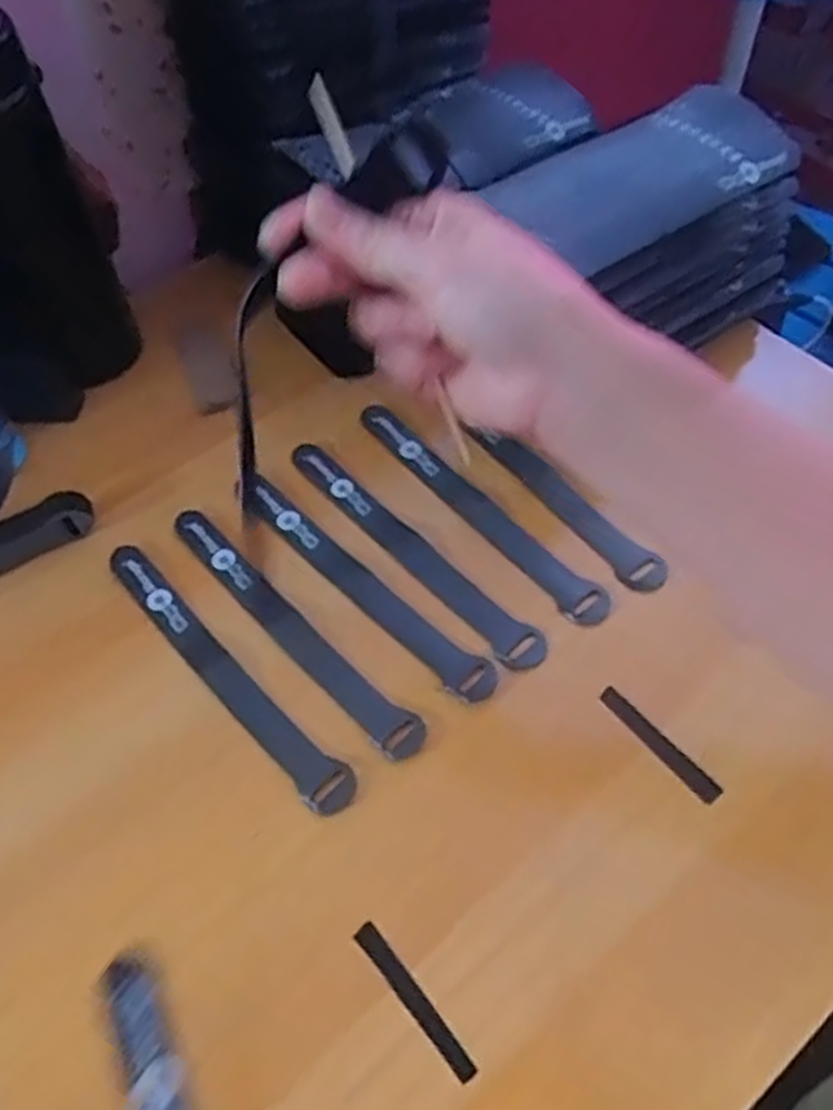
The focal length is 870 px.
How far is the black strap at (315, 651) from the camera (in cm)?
46.0
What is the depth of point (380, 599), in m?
0.470
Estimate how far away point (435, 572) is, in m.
0.484
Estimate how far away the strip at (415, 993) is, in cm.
35.9
